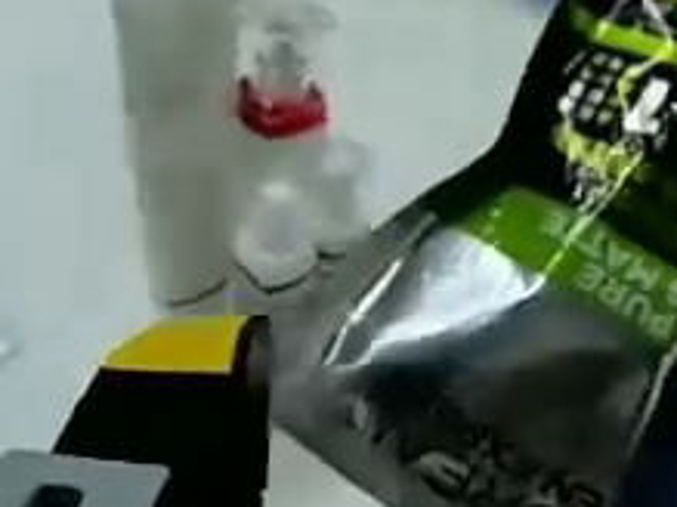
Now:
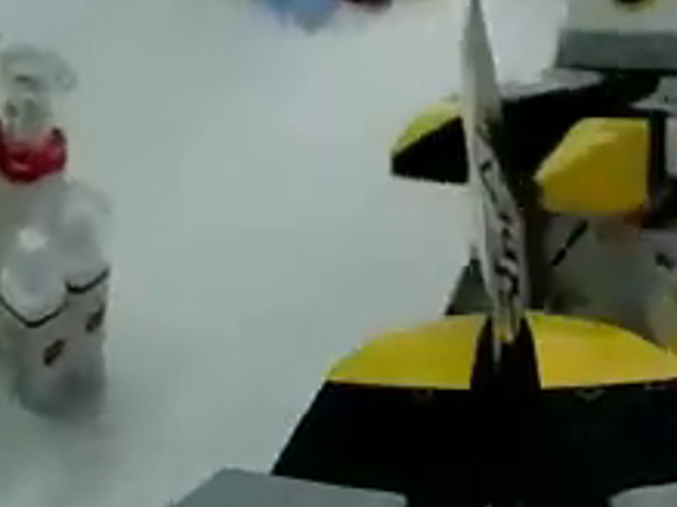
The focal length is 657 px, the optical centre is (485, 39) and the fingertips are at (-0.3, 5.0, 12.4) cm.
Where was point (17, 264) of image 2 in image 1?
[258, 220]
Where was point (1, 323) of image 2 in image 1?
[237, 293]
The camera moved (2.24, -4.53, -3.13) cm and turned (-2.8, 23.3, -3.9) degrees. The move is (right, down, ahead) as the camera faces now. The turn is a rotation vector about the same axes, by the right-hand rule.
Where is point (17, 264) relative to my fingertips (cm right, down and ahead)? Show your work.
In image 1: (258, 220)
Lens distortion: too large to triangulate
Depth: about 20.8 cm
Right of the camera: about -19.4 cm
Down from the camera: about 9.3 cm
From the fingertips = (right, down, depth) - fingertips = (-19.4, 9.3, 20.8) - (-0.3, 5.0, 12.4) = (-19.1, 4.3, 8.4) cm
If I closed now, would that point be between the fingertips? no
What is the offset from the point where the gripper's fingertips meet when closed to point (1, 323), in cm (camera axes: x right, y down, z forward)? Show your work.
In image 1: (237, 293)
Lens distortion: too large to triangulate
Depth: about 21.4 cm
Right of the camera: about -21.8 cm
Down from the camera: about 12.7 cm
From the fingertips = (right, down, depth) - fingertips = (-21.8, 12.7, 21.4) - (-0.3, 5.0, 12.4) = (-21.5, 7.7, 9.0) cm
If I closed now, would that point be between the fingertips? no
